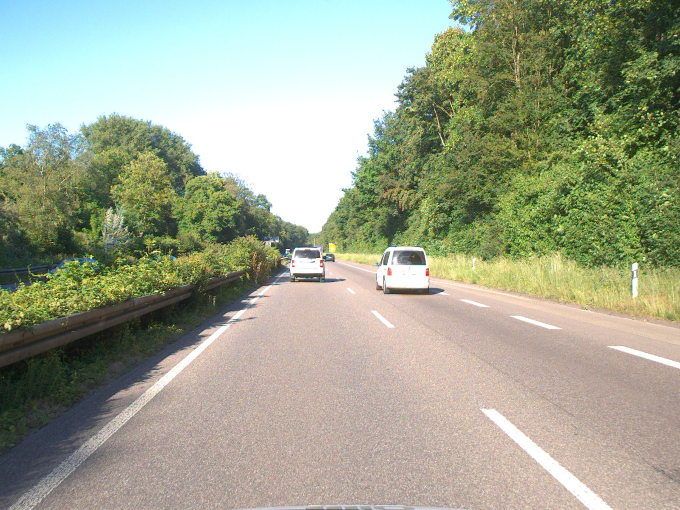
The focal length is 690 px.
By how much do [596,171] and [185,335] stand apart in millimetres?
20533

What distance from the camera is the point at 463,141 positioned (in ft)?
162

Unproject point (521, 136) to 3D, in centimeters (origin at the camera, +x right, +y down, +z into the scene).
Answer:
(1130, -705, 4301)

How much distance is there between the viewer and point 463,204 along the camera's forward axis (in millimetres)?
46806

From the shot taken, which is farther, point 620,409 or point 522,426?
point 620,409

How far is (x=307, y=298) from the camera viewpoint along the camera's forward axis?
23.0 m

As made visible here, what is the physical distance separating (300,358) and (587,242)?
2050 centimetres

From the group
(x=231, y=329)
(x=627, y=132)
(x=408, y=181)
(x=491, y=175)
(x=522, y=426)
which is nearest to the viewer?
(x=522, y=426)

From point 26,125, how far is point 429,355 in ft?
184

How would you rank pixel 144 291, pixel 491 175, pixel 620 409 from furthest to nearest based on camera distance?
pixel 491 175, pixel 144 291, pixel 620 409

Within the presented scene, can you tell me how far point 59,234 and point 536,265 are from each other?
45.2 m

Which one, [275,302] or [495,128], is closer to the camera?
[275,302]

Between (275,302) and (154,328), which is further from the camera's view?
(275,302)

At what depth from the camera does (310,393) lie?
7.52 m

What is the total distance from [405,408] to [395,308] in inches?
493

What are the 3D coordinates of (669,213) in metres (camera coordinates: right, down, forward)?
(10.39, -1.25, 21.91)

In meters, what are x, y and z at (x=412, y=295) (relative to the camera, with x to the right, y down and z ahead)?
(2.65, 1.40, 25.12)

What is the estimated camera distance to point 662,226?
22.1m

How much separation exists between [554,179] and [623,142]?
7296 mm

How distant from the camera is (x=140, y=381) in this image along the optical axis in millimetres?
8027

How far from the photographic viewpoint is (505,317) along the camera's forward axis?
17.1 m

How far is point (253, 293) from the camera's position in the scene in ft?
82.0

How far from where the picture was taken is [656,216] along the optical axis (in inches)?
875
